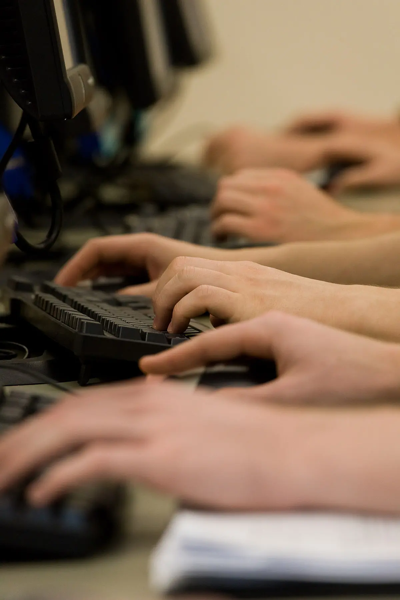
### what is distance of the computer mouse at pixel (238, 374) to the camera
874 millimeters

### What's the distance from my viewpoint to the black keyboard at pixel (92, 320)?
954 millimeters

